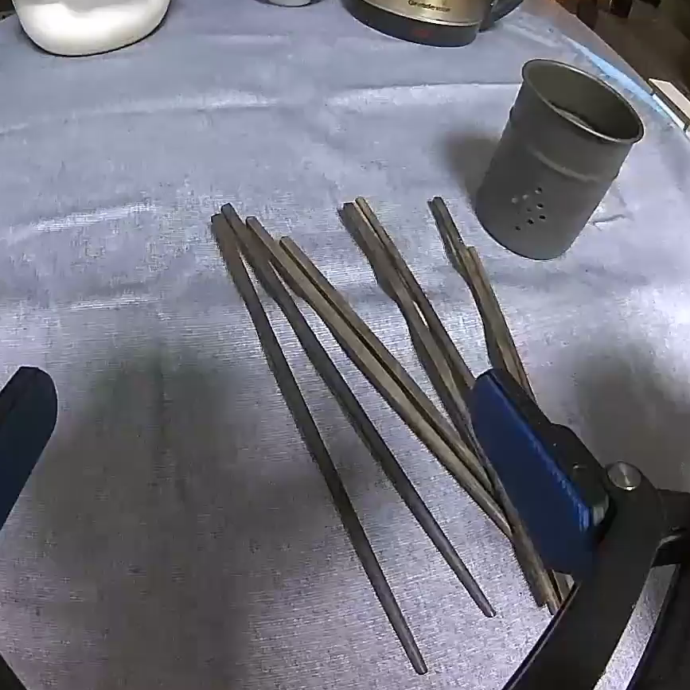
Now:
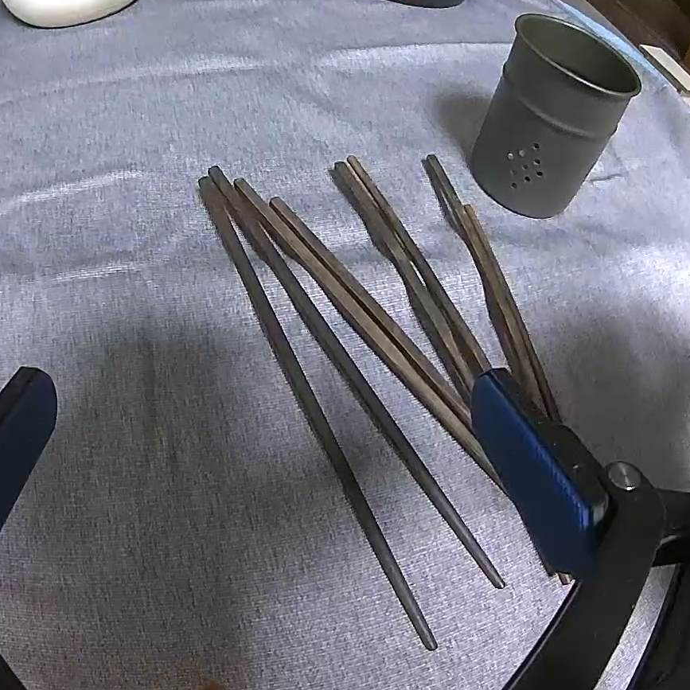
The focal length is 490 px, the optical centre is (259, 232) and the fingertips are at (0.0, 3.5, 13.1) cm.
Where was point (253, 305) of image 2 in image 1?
[261, 340]
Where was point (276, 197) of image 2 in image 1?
[286, 236]
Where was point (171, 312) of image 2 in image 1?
[182, 343]
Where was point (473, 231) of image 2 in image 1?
[476, 273]
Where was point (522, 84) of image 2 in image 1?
[527, 129]
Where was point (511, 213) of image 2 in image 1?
[514, 255]
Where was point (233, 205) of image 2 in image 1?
[244, 242]
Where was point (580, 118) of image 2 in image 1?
[583, 163]
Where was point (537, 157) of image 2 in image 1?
[540, 201]
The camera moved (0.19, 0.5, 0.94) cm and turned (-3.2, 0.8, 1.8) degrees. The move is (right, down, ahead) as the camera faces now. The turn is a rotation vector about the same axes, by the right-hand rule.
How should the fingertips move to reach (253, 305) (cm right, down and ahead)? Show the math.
Match in image 1: (261, 340)
Lens distortion: small
With the camera's turn undone = (261, 340) rotated by (3.2, -0.8, -1.8) degrees = (257, 312)
Disparity in y = 312 - 305 = 7 px, too small to triangulate
Depth by eye ≈ 23.6 cm
Right of the camera = (x - centre x) · depth / focal length = (253 - 259) · 23.6 / 490 = -0.3 cm
Down from the camera = (y - centre y) · depth / focal length = (305 - 232) · 23.6 / 490 = 3.5 cm
Offset = (right, down, depth) - fingertips = (-0.3, 3.5, 23.6) - (0.0, 3.5, 13.1) = (-0.3, 0.0, 10.5) cm
Between the fingers? no
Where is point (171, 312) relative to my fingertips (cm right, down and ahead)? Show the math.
Match in image 1: (182, 343)
Lens distortion: small
With the camera's turn undone = (182, 343) rotated by (3.2, -0.8, -1.8) degrees = (179, 317)
Disparity in x = 179 - 171 = 8 px, too small to triangulate
Depth by eye ≈ 23.2 cm
Right of the camera = (x - centre x) · depth / focal length = (171 - 259) · 23.2 / 490 = -4.2 cm
Down from the camera = (y - centre y) · depth / focal length = (312 - 232) · 23.2 / 490 = 3.8 cm
Offset = (right, down, depth) - fingertips = (-4.2, 3.8, 23.2) - (0.0, 3.5, 13.1) = (-4.2, 0.3, 10.1) cm
Between the fingers? no
